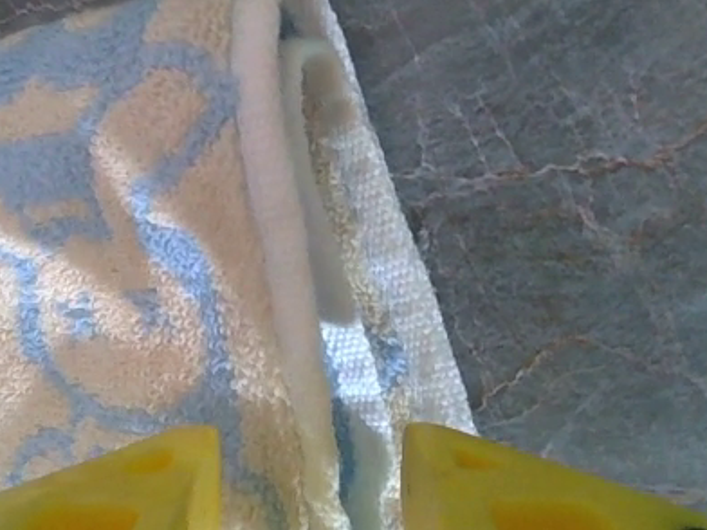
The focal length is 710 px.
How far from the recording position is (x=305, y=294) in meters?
0.092

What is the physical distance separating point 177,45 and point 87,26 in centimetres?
1.7

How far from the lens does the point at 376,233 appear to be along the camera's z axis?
111 millimetres

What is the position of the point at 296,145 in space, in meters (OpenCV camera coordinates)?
(-0.008, -0.016, 0.092)

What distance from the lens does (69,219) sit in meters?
0.105

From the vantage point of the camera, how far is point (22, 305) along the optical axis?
11.4cm

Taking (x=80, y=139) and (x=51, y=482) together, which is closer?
(x=51, y=482)

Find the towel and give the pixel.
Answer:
(87, 253)

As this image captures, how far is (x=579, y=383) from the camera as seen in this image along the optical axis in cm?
11.6

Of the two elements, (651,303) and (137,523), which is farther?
(651,303)

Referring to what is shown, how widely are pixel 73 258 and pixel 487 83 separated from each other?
0.070m

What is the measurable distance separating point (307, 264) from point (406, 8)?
4.5cm

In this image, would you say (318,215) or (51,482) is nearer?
(51,482)

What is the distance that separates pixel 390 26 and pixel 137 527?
7.9 centimetres

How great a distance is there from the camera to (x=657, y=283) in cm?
11.0

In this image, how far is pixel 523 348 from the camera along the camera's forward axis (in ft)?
0.384

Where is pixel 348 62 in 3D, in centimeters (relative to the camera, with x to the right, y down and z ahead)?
(-0.1, -3.1, 10.7)

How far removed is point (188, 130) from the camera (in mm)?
94
